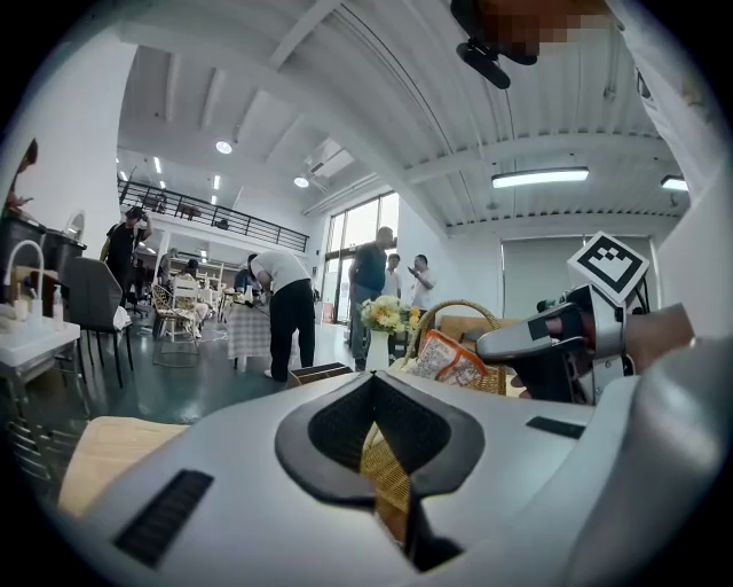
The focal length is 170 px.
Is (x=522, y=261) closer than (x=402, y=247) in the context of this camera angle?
Yes

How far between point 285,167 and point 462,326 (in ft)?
21.660

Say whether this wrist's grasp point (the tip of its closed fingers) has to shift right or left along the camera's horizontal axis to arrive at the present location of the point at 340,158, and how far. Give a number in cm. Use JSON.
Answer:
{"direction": "left", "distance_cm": 78.7}

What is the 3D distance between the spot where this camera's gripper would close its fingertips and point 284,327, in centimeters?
146.9

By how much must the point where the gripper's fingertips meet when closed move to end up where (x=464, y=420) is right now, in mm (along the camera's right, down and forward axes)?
(27, -5, -60)

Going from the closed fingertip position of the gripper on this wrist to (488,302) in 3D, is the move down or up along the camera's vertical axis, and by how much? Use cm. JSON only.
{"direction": "down", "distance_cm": 20.0}

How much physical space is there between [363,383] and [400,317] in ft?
1.782

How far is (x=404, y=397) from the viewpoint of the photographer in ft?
0.242

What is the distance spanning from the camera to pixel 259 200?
4.773 m

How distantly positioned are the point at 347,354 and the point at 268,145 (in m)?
5.892

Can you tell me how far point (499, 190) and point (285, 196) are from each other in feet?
20.387

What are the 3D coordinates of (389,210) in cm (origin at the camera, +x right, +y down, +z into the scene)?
(61.8, -226.3, 469.5)

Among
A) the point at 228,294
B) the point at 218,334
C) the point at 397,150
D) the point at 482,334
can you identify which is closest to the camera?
the point at 397,150

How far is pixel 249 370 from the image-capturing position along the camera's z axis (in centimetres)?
143.1

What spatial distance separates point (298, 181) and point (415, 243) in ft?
13.332

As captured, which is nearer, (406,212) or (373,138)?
(373,138)

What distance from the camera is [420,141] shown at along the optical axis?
1550 millimetres

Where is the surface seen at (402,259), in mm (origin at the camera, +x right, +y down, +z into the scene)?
(817, -706, 4061)

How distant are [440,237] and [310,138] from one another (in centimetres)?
419.9

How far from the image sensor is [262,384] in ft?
4.126

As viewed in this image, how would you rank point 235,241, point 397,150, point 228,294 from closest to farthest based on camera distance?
point 397,150 → point 228,294 → point 235,241

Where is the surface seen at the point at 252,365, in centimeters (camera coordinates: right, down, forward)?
(-125.2, 82.3, 157.9)

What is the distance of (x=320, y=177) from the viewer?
4.945 meters

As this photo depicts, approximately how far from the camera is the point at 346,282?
5196mm

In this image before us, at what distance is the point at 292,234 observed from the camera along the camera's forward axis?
581.6 centimetres

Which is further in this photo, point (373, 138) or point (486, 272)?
point (486, 272)

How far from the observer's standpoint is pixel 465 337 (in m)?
2.871
